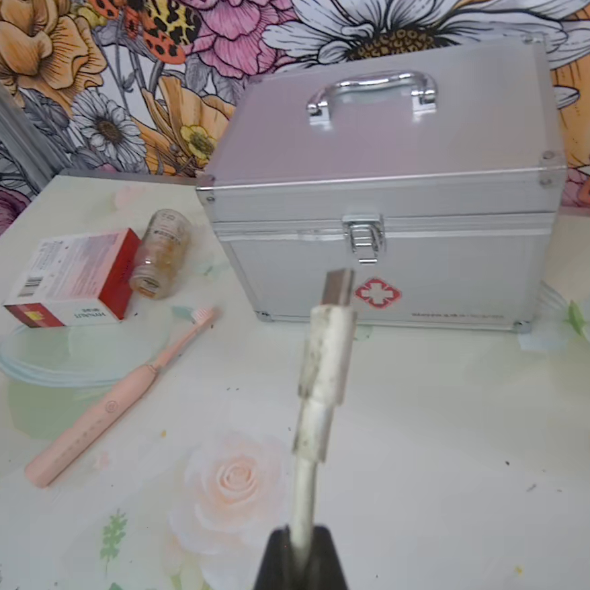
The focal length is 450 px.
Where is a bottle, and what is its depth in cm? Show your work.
Location: (159, 259)
Edge pixels: (144, 296), (179, 212)
Size in pixels = sqrt((179 - 144)^2 + (296 - 212)^2) = 91 px
True size: about 10.2 cm
Distance = focal length * true size / size in pixels = 450 * 10.2 / 91 = 50.4 cm
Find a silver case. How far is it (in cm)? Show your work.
Location: (446, 178)
Edge pixels: (212, 222), (565, 177)
Size in pixels = sqrt((565 - 212)^2 + (222 - 177)^2) = 356 px
True size: about 24.9 cm
Distance = focal length * true size / size in pixels = 450 * 24.9 / 356 = 31.5 cm
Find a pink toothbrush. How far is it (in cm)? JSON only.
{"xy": [128, 391], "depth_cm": 44.0}
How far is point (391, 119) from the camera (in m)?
0.33
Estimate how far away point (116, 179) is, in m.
0.71
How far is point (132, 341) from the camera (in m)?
0.49
